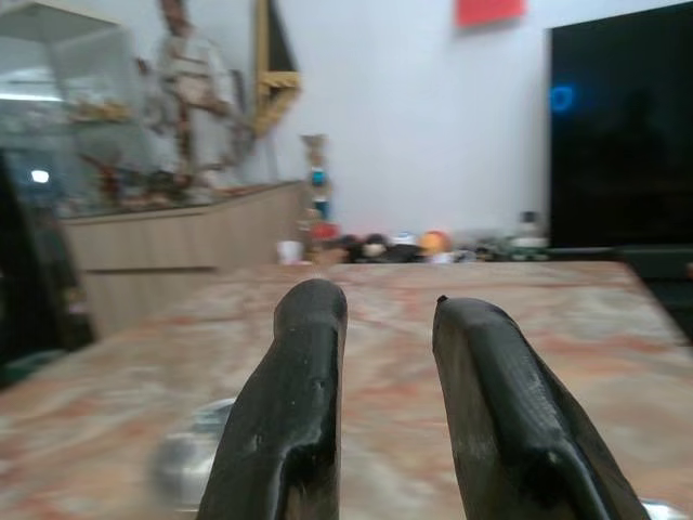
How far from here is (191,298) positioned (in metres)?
0.961

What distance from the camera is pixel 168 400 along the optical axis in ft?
1.829

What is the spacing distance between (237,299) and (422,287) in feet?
1.261

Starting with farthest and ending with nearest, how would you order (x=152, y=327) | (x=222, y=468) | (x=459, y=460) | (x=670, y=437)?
(x=152, y=327) > (x=670, y=437) > (x=459, y=460) > (x=222, y=468)

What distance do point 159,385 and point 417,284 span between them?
0.514m

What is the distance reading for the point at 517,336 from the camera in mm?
77

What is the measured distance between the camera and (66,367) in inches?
28.48

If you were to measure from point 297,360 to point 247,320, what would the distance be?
76.7 centimetres

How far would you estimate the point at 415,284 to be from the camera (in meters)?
0.899

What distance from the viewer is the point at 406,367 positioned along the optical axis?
1.882ft

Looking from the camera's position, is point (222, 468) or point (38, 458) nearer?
point (222, 468)

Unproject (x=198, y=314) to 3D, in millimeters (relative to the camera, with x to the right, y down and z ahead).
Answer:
(-293, 106, 863)

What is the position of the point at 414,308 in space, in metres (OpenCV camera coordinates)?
(0.118, 0.084, 0.775)

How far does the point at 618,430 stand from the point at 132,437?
1.679ft

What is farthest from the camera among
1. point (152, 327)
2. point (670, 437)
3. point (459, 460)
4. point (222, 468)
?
point (152, 327)

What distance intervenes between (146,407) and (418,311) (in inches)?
17.45

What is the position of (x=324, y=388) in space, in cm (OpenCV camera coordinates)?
(-0.3, 1.9, 6.4)

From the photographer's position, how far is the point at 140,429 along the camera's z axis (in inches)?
19.78

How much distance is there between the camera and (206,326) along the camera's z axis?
2.651 ft

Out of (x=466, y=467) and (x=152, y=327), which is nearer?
(x=466, y=467)

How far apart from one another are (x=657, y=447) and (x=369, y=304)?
19.41 inches

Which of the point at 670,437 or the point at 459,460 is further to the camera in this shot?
the point at 670,437

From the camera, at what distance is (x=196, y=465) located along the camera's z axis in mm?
370
